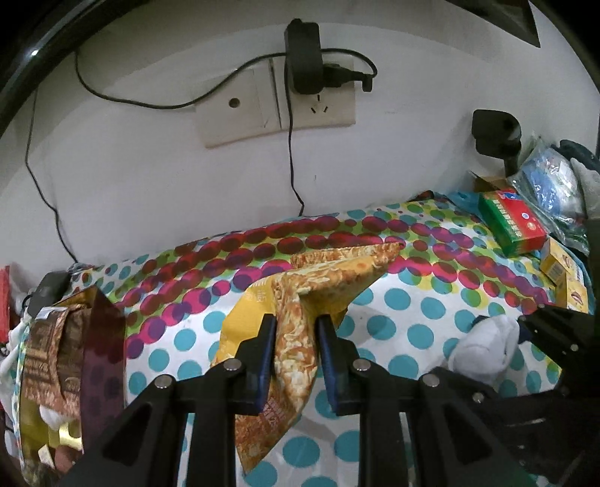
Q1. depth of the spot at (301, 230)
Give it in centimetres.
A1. 28.0 cm

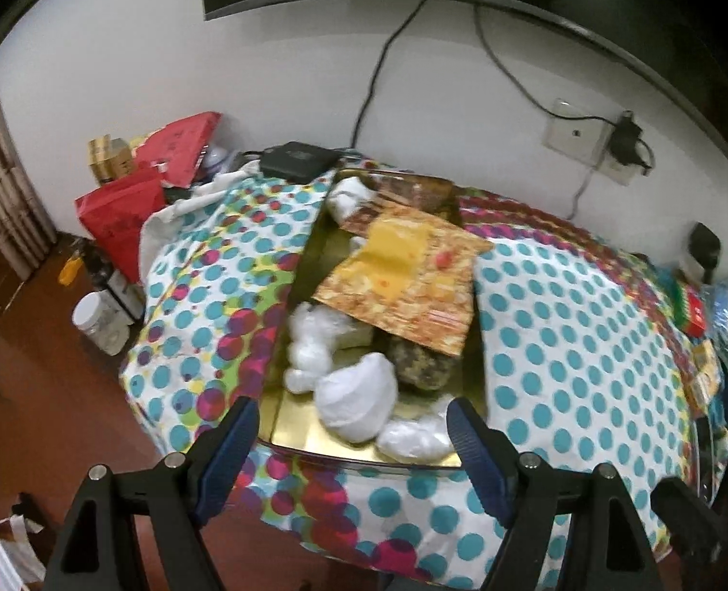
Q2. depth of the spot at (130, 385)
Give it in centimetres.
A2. 22.7 cm

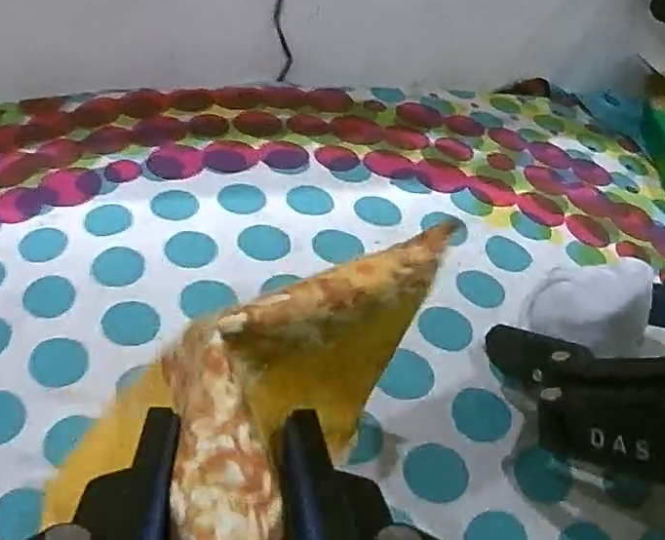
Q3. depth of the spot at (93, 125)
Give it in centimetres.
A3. 33.4 cm

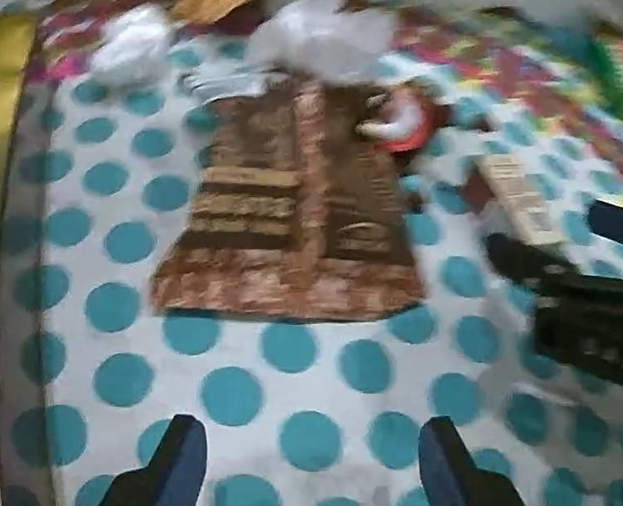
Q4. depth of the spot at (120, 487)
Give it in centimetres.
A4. 8.2 cm

